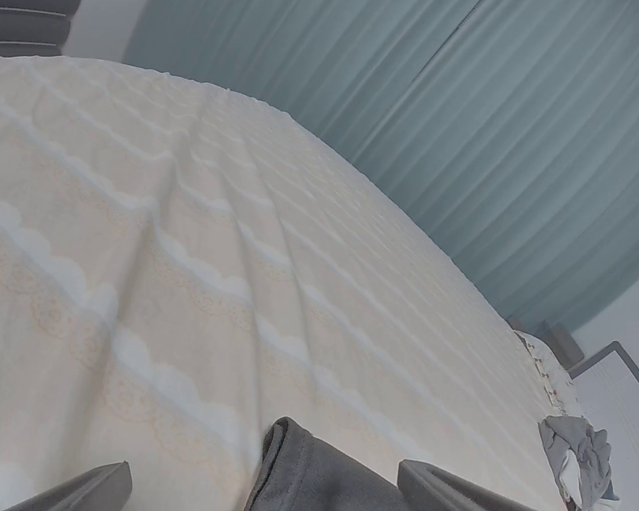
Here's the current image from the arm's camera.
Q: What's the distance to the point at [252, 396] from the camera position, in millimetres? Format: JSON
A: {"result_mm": 128}
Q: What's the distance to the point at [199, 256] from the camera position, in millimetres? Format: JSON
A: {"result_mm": 177}
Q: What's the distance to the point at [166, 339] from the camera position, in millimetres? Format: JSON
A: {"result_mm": 121}
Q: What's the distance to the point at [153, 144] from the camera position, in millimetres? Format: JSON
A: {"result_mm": 250}
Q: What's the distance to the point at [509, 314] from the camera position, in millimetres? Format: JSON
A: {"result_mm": 1627}
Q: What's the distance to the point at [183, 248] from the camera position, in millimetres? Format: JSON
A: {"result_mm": 173}
